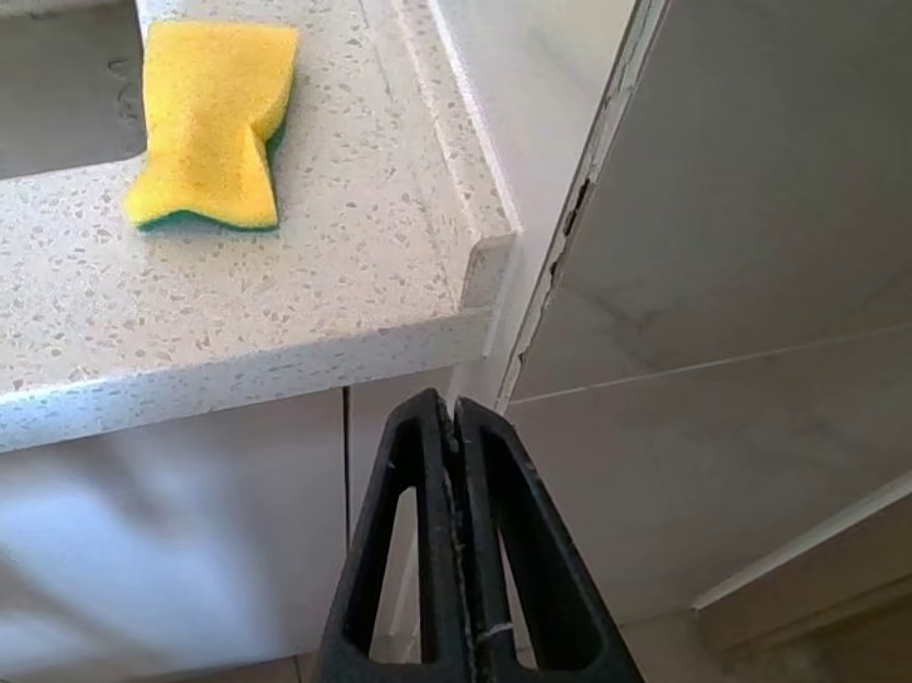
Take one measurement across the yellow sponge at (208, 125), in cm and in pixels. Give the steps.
Physical span ≈ 5.3 cm
Edge pixels: (146, 118), (275, 133)
Span in the image = √((275 − 146)² + (133 − 118)²) = 130 px
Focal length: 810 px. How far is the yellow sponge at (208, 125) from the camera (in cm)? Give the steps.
Distance = focal length × physical span / span in the image = 810 × 5.3 / 130 = 33.0 cm
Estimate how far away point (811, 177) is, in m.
0.264
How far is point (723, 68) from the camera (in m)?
0.210
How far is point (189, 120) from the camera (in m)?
0.327
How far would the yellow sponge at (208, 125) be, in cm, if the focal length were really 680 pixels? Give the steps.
Distance = focal length × physical span / span in the image = 680 × 5.3 / 130 = 27.7 cm
